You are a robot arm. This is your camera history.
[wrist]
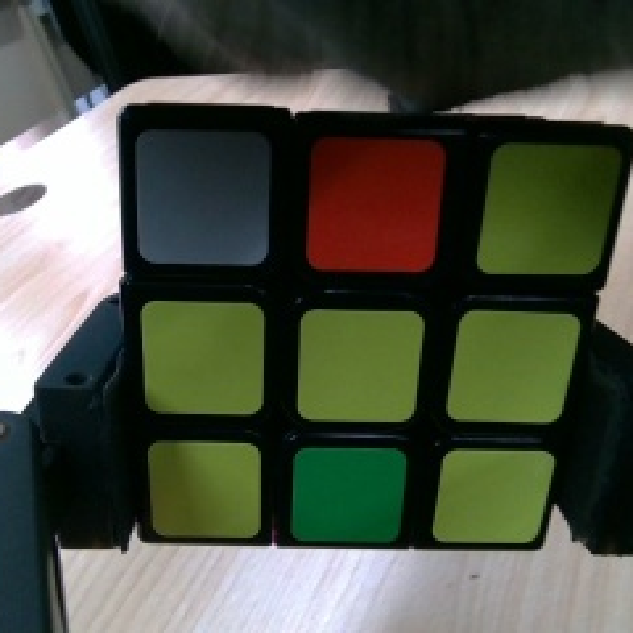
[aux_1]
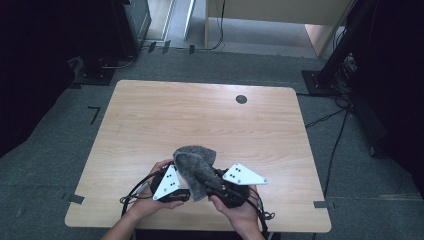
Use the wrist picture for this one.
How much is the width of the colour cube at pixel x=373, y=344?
0.062 metres.
